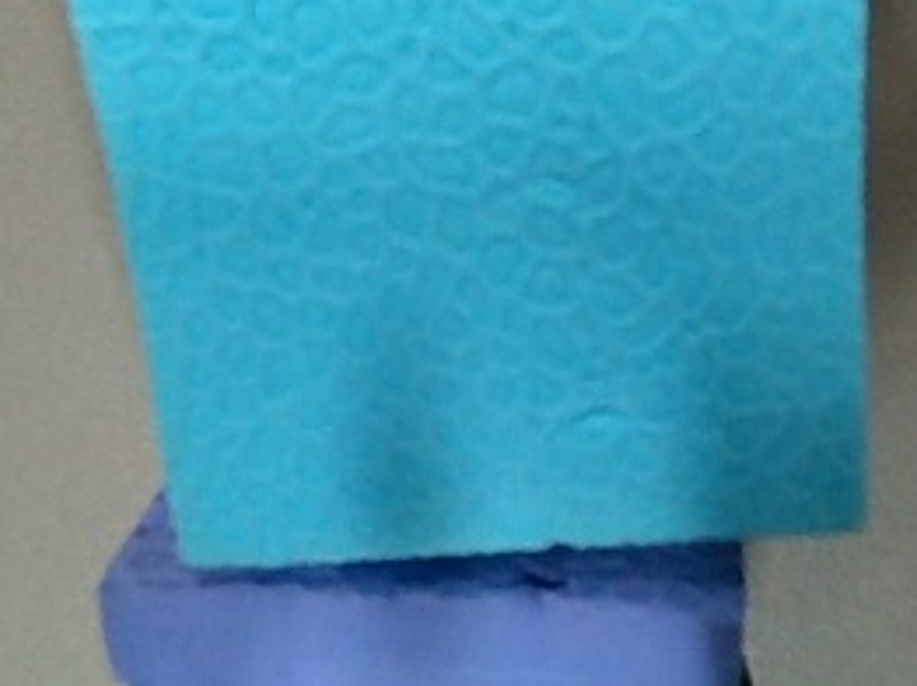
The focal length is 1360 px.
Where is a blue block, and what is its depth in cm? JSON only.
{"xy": [477, 106], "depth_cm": 9.8}
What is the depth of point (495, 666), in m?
0.12
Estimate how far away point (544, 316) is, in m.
0.10
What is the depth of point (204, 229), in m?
0.10
